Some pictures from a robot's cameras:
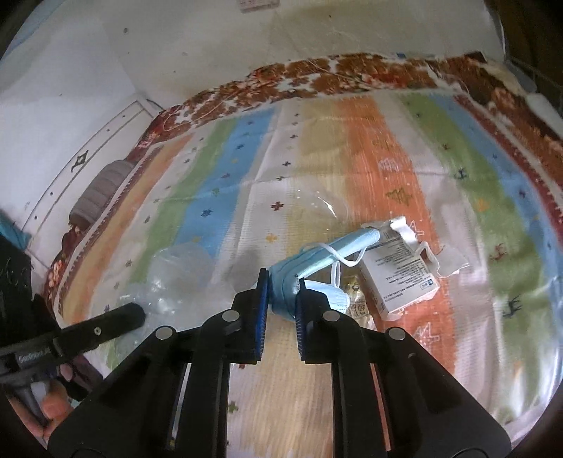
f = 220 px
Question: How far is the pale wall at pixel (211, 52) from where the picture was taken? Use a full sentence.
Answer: The pale wall at pixel (211, 52) sits 820 mm from the camera.

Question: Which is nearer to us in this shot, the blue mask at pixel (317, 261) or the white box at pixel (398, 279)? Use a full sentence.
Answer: Between the blue mask at pixel (317, 261) and the white box at pixel (398, 279), the one more in the foreground is the blue mask.

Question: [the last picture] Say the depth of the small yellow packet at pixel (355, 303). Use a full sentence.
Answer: Along the camera's viewing axis, the small yellow packet at pixel (355, 303) is 193 mm out.

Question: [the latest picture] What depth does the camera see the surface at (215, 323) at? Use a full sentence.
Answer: Measured from the camera, the surface at (215, 323) is 73 mm away.

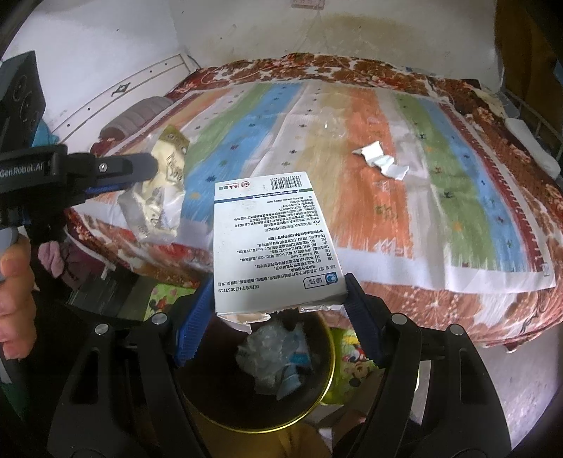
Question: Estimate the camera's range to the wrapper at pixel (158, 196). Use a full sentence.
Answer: Looking through the camera, the wrapper at pixel (158, 196) is about 121 mm away.

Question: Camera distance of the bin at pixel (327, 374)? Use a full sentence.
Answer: From where the picture was taken, the bin at pixel (327, 374) is about 231 mm away.

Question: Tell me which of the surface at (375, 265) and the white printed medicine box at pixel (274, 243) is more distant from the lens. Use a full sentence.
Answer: In this photo, of the surface at (375, 265) and the white printed medicine box at pixel (274, 243), the more distant one is the surface at (375, 265).

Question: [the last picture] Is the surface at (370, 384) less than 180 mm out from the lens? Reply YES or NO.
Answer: NO

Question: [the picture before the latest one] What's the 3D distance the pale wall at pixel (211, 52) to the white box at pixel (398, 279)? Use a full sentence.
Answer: The real-world distance between the pale wall at pixel (211, 52) and the white box at pixel (398, 279) is approximately 1215 mm.

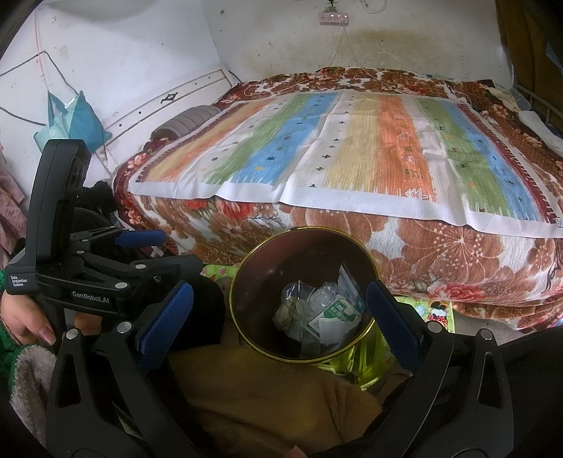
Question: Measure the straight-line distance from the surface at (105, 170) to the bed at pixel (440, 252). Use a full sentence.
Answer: The estimated distance from the bed at pixel (440, 252) to the surface at (105, 170) is 1340 mm.

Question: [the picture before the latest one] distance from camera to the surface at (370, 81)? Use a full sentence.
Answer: Relative to the camera, the surface at (370, 81) sits at a depth of 793 mm.

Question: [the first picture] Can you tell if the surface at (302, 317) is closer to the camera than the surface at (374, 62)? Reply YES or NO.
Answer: YES

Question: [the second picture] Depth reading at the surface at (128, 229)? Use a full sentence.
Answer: The range from the camera to the surface at (128, 229) is 394 mm.

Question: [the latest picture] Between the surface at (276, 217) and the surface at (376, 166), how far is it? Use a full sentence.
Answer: The actual distance between the surface at (376, 166) and the surface at (276, 217) is close to 232 mm.

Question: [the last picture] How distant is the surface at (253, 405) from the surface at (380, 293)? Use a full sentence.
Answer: The vector from the surface at (380, 293) to the surface at (253, 405) has a length of 297 mm.

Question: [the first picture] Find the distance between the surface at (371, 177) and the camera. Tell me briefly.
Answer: The surface at (371, 177) sits 320 mm from the camera.

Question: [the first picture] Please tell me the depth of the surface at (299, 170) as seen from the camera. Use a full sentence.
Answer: By my estimate, the surface at (299, 170) is 386 mm from the camera.

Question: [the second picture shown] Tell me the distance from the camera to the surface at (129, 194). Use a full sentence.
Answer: By my estimate, the surface at (129, 194) is 109 mm from the camera.

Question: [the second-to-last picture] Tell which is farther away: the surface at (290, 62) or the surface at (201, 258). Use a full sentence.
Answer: For the surface at (290, 62) versus the surface at (201, 258), the deeper object is the surface at (290, 62).

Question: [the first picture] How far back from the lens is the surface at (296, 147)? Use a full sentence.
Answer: Looking through the camera, the surface at (296, 147) is about 446 mm away.

